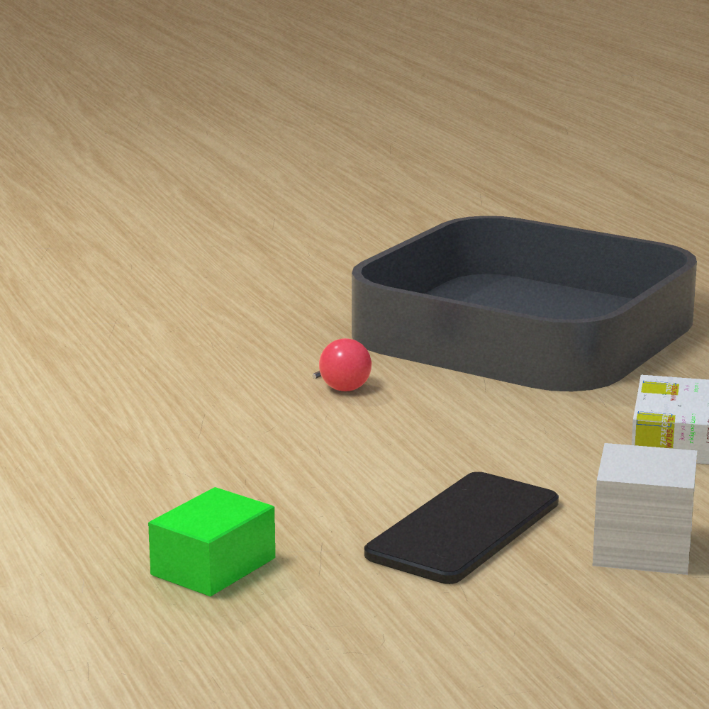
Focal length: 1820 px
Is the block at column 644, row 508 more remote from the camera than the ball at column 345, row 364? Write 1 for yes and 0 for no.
0
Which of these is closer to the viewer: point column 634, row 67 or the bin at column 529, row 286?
The bin at column 529, row 286
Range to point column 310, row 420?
1.32 m
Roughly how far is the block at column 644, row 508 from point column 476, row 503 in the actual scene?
0.13 m
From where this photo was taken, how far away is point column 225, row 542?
1.07 m
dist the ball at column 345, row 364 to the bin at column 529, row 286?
0.30 m
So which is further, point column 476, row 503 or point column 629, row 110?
Point column 629, row 110
